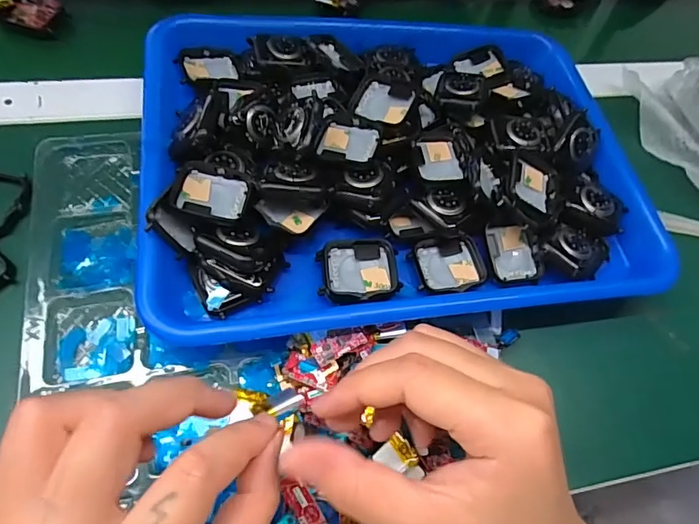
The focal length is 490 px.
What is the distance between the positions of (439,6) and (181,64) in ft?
2.214

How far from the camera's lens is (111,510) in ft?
0.454

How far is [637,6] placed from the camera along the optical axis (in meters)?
0.829

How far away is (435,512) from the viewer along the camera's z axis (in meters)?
0.165

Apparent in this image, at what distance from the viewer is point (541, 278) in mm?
310

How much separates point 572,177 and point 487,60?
0.131 metres

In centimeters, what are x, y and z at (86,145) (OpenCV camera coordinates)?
(-17.6, -7.8, 32.8)

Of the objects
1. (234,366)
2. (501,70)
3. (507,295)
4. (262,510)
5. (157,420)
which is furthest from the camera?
(501,70)

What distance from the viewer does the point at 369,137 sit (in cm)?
31.2

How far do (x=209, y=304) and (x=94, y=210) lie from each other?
109 mm

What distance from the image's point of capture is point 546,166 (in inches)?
12.65

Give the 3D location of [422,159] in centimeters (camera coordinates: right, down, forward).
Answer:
(4.8, -6.8, 32.0)

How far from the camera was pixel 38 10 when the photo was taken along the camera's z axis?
1.248ft

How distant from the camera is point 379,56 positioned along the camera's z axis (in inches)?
14.38

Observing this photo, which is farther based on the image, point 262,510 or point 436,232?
point 436,232

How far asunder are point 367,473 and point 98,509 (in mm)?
79

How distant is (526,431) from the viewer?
0.156 meters

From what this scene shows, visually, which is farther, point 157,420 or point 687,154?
point 687,154

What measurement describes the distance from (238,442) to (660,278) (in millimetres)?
275

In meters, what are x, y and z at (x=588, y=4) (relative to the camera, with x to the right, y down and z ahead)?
(0.433, -0.467, 0.875)

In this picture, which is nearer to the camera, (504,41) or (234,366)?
(234,366)

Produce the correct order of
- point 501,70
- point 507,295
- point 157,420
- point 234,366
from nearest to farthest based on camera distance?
point 157,420
point 234,366
point 507,295
point 501,70

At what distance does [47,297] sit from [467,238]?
24.8cm
